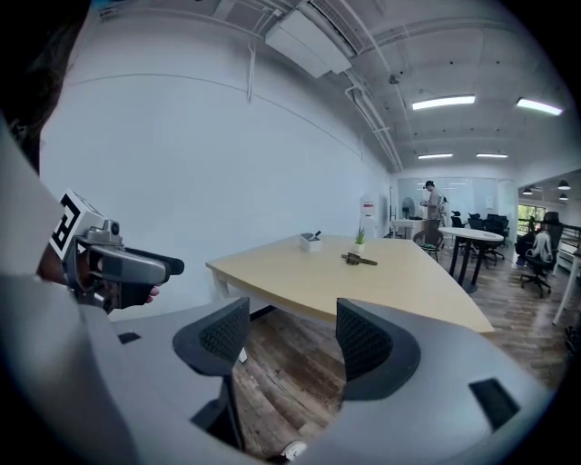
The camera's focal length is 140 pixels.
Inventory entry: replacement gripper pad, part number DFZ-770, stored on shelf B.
Query: Could you figure out which of the spot at (341, 269) and the spot at (310, 355) is farther away? Reply in plain English.
Result: The spot at (310, 355) is further away.
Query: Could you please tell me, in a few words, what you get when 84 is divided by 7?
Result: It is 12.
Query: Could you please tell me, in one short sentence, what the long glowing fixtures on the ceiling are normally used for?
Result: They are normally used to light the room.
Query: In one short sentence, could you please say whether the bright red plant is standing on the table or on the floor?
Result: The plant is green rather than red, and it stands on the table.
Query: How far away does the point near (359, 260) sit from the point where this was shot? Reply in plain English.
Result: Roughly 53.3 cm from the viewpoint.
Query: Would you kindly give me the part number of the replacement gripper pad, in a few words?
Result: DFZ-770
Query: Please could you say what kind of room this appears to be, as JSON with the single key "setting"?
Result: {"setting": "open-plan office or workspace"}
